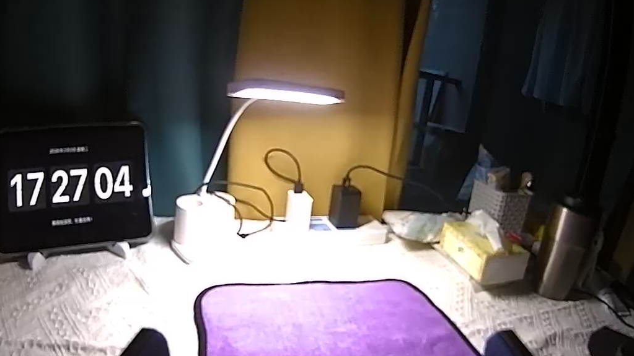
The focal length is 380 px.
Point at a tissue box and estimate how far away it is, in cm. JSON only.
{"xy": [489, 265], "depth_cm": 51.6}
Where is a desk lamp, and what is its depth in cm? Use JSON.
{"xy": [203, 215], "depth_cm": 53.4}
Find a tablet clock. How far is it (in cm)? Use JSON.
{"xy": [69, 187], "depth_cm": 46.3}
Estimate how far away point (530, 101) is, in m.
1.897
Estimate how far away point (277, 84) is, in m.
0.379
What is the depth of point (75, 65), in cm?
46.4
